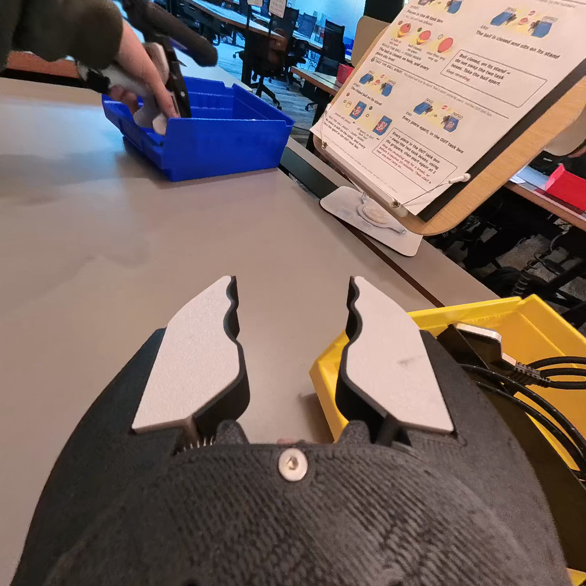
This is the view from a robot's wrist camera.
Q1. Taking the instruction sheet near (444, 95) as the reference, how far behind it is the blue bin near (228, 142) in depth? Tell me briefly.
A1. Looks like 3.8 in.

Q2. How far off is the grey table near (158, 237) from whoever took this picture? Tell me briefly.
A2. 13.2 in.

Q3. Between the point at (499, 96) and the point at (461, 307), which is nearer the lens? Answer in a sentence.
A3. The nearer one is the point at (461, 307).

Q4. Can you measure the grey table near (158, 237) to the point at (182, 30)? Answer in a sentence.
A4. I get 11.9 in.

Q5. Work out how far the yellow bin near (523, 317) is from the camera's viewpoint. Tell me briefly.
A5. Depth: 11.9 in.

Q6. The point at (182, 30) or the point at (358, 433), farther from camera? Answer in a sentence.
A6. The more distant is the point at (182, 30).

